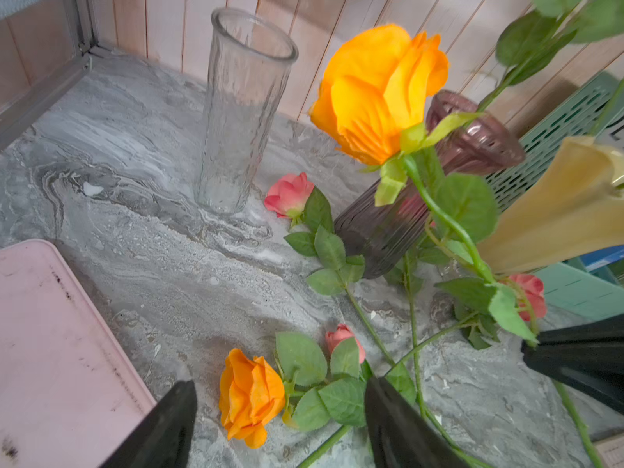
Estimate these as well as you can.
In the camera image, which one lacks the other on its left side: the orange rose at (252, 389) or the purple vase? the orange rose
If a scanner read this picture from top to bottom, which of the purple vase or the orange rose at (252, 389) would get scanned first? the purple vase
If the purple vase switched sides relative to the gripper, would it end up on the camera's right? no
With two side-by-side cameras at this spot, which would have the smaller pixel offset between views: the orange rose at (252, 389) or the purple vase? the purple vase
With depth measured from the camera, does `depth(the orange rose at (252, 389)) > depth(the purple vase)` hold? no
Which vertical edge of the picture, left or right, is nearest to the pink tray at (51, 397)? left
